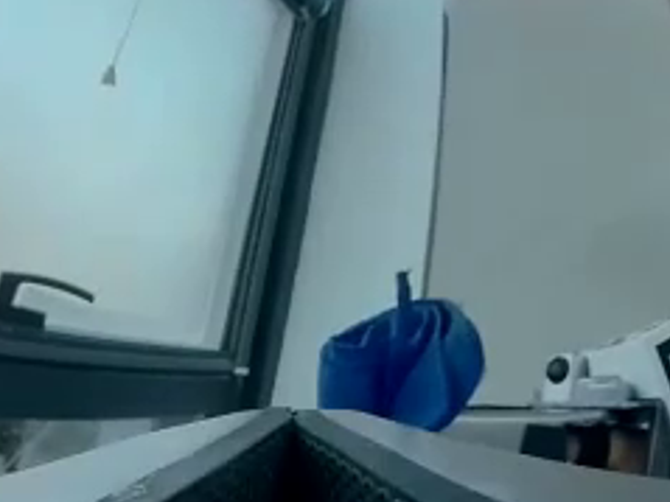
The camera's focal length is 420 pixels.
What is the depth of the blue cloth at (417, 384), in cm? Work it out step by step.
Real span ≈ 6.1 cm
Edge pixels: (357, 324), (452, 419)
Span in the image = √((452 - 357)² + (419 - 324)²) = 134 px
Depth = focal length · real span / span in the image = 420 · 6.1 / 134 = 19.1 cm
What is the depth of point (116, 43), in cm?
60.8
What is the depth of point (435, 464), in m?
0.08
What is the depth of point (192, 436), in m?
0.09
